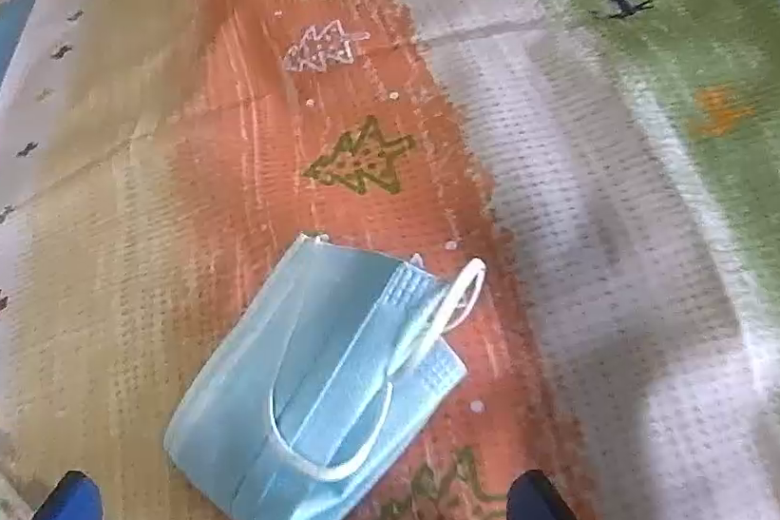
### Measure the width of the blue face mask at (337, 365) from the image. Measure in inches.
Maybe 3.5 in.

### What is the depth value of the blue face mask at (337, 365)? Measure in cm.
Roughly 15.5 cm from the viewpoint.

